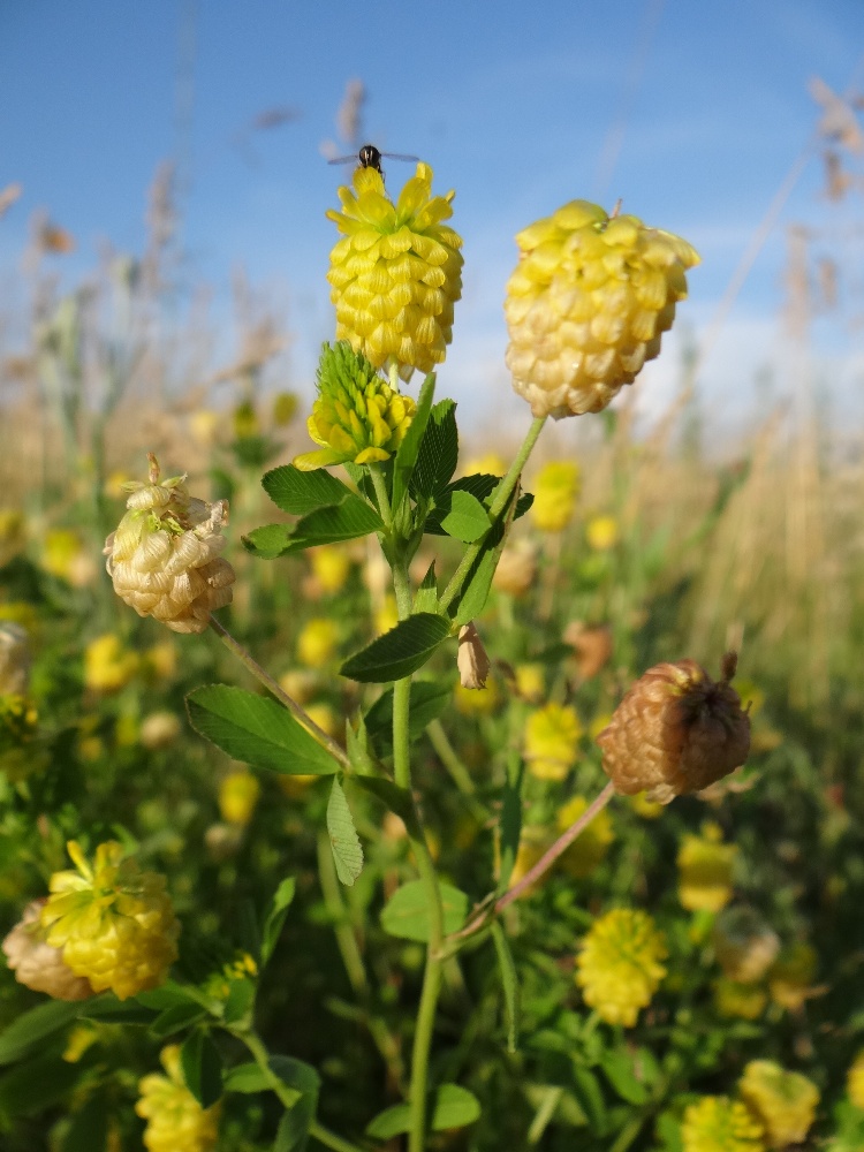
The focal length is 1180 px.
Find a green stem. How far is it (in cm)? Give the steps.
Position in the image: (492, 510)
Opposite edges: (441, 609), (543, 416)
Size in pixels = sqrt((543 - 441)^2 + (609 - 416)^2) = 218 px
Physical size ≈ 1.4 cm
Distance from the camera = focal length * physical size / size in pixels = 1180 * 1.4 / 218 = 7.6 cm
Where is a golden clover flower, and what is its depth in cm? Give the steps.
Position in the image: (590, 307)
Opposite edges: (535, 415), (634, 217)
Size in pixels = sqrt((634 - 535)^2 + (415 - 217)^2) = 221 px
Physical size ≈ 1.4 cm
Distance from the camera = focal length * physical size / size in pixels = 1180 * 1.4 / 221 = 7.5 cm
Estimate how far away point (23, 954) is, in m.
0.097
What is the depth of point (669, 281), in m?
0.073
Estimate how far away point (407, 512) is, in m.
0.081
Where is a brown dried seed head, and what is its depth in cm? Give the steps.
Position in the image: (675, 732)
Opposite edges: (607, 775), (737, 694)
Size in pixels = sqrt((737 - 607)^2 + (775 - 694)^2) = 153 px
Physical size ≈ 1.2 cm
Distance from the camera = focal length * physical size / size in pixels = 1180 * 1.2 / 153 = 9.3 cm
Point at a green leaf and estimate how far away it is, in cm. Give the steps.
Position in the image: (256, 730)
Opposite edges: (187, 696), (335, 771)
Size in pixels = sqrt((335 - 187)^2 + (771 - 696)^2) = 166 px
Physical size ≈ 1.2 cm
Distance from the camera = focal length * physical size / size in pixels = 1180 * 1.2 / 166 = 8.5 cm
